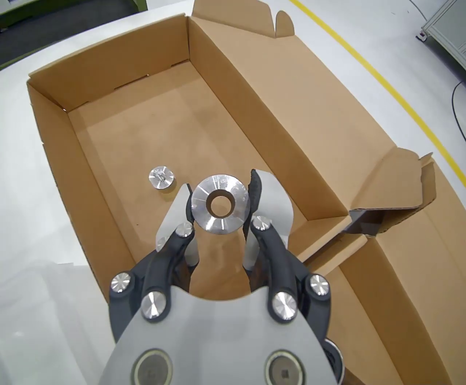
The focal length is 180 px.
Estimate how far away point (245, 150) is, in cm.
24.1
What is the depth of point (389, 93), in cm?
117.7
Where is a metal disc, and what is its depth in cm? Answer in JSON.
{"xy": [222, 185], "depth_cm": 11.6}
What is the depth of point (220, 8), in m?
0.240
